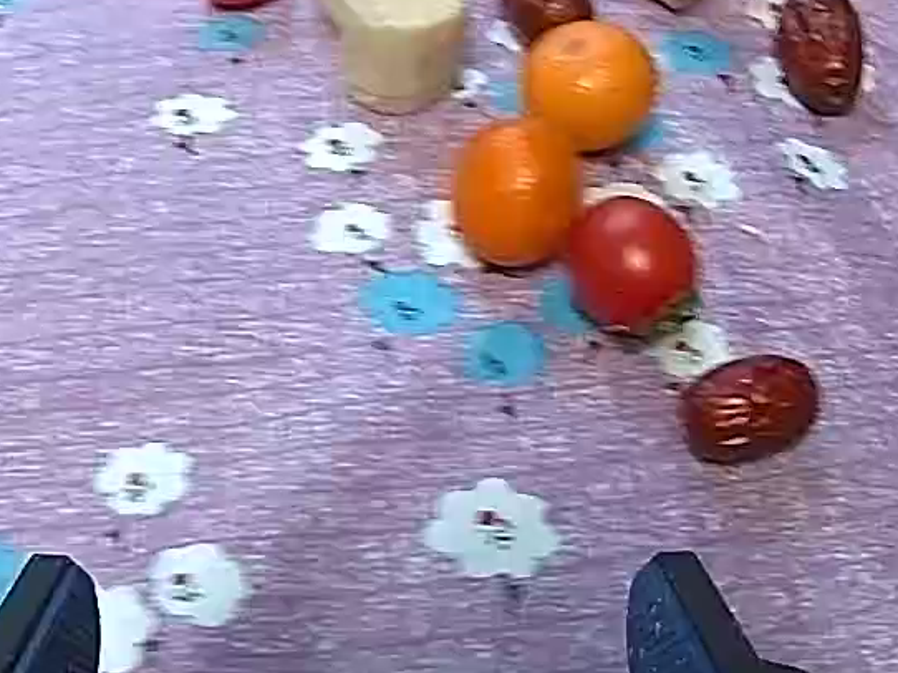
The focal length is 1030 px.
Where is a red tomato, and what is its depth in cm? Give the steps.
Pixel: (627, 247)
Opposite edges: (581, 309), (674, 215)
Size in the image = √((674 - 581)² + (309 - 215)²) = 132 px
True size ≈ 2.9 cm
Depth = focal length × true size / size in the image = 1030 × 2.9 / 132 = 22.6 cm
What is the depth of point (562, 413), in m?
0.218
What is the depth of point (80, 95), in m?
0.286
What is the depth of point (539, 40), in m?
0.284
